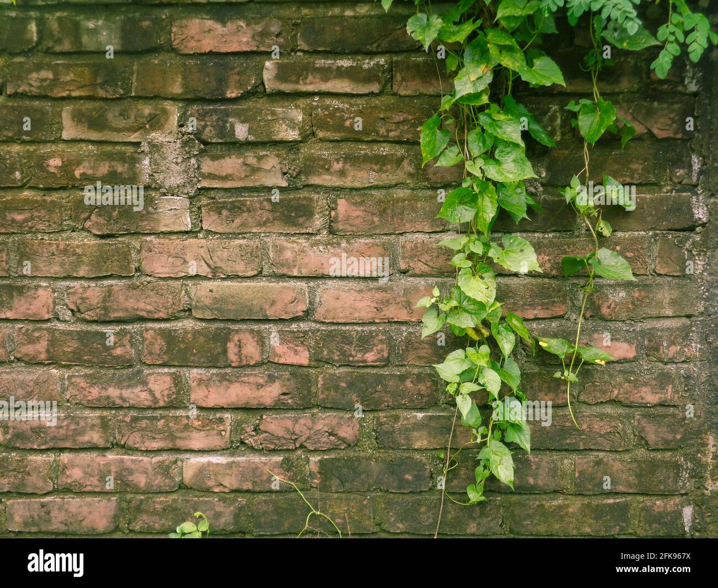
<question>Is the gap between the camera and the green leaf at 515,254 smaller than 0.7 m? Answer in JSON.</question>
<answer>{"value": false}</answer>
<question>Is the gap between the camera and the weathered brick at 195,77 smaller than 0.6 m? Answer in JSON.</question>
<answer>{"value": false}</answer>
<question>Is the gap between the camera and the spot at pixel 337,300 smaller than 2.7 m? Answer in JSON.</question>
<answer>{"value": true}</answer>
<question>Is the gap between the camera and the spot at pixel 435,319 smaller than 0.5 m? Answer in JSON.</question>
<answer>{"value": false}</answer>
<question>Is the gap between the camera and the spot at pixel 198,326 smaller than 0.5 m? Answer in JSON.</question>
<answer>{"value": false}</answer>
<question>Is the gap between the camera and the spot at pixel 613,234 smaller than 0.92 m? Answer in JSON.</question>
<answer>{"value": false}</answer>
